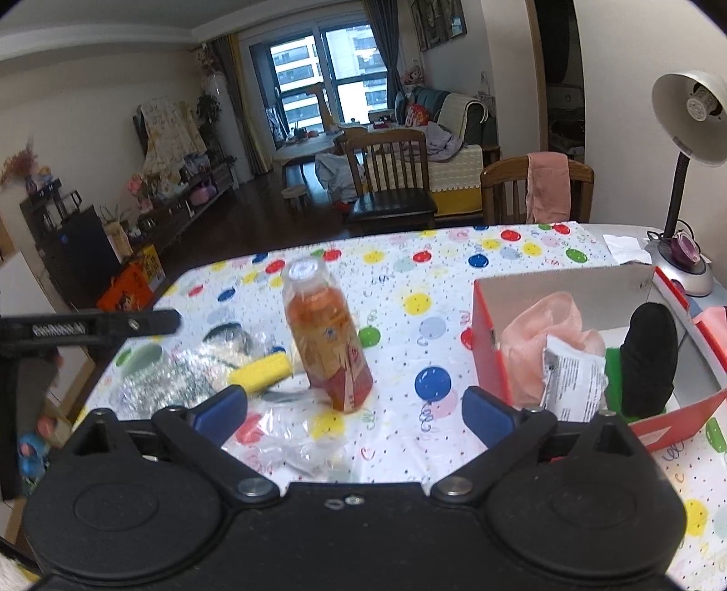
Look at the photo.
The crumpled white packet at (575, 378) — depth? Roughly is fine.
Depth: 0.26 m.

The yellow roll at (261, 373) — depth? Roughly is fine.
Depth: 0.43 m.

The table at (455, 273) — depth? Roughly is fine.
Depth: 0.55 m.

The pink cloth at (541, 337) — depth? Roughly is fine.
Depth: 0.31 m.

The spot at pixel (222, 575) — depth? Roughly is fine.
Depth: 0.04 m.

The spot at pixel (516, 135) — depth? Roughly is fine.
Depth: 1.70 m.

